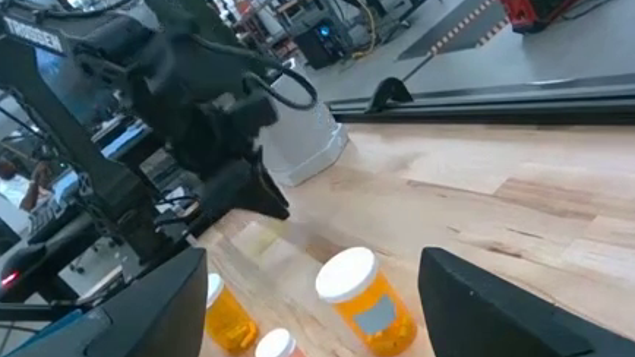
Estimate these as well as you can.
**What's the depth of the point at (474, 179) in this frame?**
approx. 45.0 centimetres

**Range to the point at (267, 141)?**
approx. 66.5 centimetres

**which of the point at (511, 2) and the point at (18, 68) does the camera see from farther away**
the point at (511, 2)

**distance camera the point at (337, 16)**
approx. 491.1 centimetres

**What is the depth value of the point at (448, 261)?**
approx. 9.6 centimetres

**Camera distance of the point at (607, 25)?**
approx. 257.2 centimetres

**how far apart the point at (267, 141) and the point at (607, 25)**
approx. 255.7 centimetres

